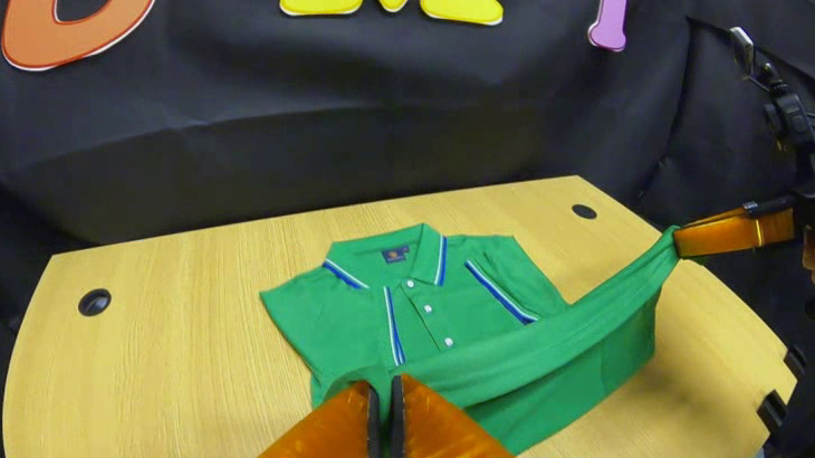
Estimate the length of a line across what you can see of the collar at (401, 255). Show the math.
Real size ≈ 15.3 cm
Opposite edges: (326, 258), (445, 254)
Size in pixels = √((445 − 326)² + (258 − 254)²) = 119 px
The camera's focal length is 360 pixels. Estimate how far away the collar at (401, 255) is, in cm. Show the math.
Depth = focal length × real size ÷ size in pixels = 360 × 15.3 ÷ 119 = 46.3 cm
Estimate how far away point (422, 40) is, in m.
0.435
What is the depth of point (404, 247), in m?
0.473
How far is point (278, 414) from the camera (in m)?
0.256
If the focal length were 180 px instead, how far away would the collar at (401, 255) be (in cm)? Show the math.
Depth = focal length × real size ÷ size in pixels = 180 × 15.3 ÷ 119 = 23.1 cm
